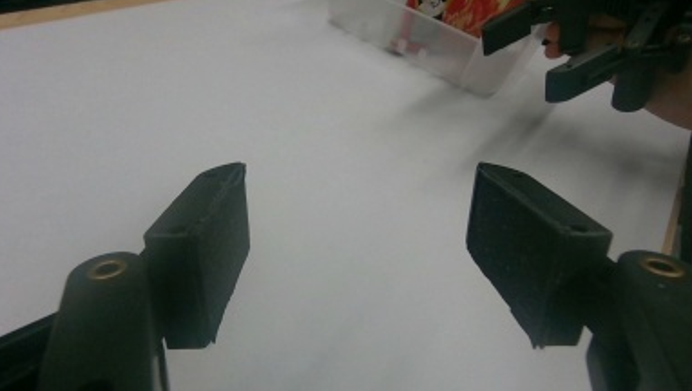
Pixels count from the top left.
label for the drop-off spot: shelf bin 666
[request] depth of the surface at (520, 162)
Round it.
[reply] approximately 0.34 m
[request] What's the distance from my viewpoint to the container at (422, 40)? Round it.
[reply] approximately 0.40 m
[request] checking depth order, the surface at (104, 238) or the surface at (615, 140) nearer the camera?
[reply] the surface at (104, 238)
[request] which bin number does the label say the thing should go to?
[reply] it should go to shelf bin 666.
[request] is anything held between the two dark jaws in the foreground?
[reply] no, there's nothing between them.
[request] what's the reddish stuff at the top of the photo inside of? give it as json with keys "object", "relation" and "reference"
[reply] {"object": "reddish stuff", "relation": "in", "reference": "see-through plastic container"}
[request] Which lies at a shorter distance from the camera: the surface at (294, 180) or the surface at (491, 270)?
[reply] the surface at (491, 270)
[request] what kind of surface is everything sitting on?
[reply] it's a flat, plain white surface, like a covered tabletop.
